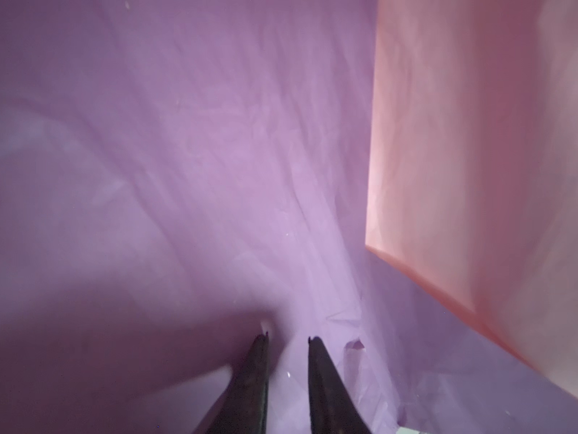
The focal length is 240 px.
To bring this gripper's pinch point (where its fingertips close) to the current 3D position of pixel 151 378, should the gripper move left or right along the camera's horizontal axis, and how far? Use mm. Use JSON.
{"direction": "left", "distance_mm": 42}

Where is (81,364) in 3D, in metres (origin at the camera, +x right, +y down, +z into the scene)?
(-0.058, 0.038, 0.068)

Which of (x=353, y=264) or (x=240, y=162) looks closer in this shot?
(x=240, y=162)

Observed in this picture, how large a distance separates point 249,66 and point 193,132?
0.106ft

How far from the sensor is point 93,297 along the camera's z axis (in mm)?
67

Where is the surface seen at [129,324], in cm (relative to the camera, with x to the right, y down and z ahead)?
(-4.8, 3.0, 7.3)

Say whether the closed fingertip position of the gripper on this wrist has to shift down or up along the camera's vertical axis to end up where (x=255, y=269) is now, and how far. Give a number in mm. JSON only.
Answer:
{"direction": "up", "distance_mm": 30}

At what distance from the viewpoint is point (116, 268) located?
6.9 centimetres

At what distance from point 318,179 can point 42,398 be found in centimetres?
11.0

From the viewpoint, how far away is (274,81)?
0.093 metres

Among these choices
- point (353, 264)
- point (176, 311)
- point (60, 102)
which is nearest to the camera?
point (60, 102)

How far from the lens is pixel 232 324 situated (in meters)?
0.093

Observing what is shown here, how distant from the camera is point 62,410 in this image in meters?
0.067

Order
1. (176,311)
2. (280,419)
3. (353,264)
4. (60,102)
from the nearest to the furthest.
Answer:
(60,102)
(176,311)
(280,419)
(353,264)

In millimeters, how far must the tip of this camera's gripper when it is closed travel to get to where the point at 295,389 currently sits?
30

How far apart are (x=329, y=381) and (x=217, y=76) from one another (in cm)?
9.6

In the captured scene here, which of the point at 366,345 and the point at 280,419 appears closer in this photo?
the point at 280,419

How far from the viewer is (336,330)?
12.8 cm

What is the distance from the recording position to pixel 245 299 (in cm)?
9.5

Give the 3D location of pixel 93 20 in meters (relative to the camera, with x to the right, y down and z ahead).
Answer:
(-0.051, -0.048, 0.062)

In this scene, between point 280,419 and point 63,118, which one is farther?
point 280,419

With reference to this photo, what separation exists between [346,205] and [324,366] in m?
0.073

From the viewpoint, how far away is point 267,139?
0.310ft

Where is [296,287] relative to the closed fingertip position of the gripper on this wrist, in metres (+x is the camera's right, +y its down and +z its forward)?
(0.005, -0.019, 0.016)

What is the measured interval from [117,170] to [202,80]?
0.037 metres

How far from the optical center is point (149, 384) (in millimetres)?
78

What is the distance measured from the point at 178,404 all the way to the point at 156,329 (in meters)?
0.027
